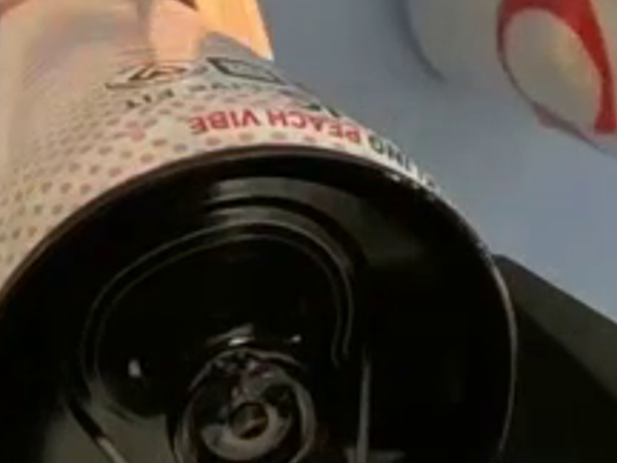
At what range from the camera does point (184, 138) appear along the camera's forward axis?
78mm

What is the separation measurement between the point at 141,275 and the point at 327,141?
19 millimetres

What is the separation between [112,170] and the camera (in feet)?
0.248

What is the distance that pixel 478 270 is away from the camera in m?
0.084

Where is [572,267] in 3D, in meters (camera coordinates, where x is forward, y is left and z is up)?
(0.328, -0.086, -0.011)

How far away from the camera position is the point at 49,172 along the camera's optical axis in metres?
0.081

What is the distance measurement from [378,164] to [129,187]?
0.021 metres

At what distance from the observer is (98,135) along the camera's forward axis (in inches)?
3.23

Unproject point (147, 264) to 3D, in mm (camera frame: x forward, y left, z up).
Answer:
(77, 13, -3)

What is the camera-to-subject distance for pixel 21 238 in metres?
0.075

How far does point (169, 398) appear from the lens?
81 mm

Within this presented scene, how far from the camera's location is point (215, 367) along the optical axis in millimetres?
80

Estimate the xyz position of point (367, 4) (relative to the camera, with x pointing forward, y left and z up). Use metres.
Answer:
(0.282, -0.017, 0.068)

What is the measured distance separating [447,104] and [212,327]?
0.752 ft

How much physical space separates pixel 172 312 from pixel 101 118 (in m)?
0.020

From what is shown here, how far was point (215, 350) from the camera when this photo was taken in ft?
0.263
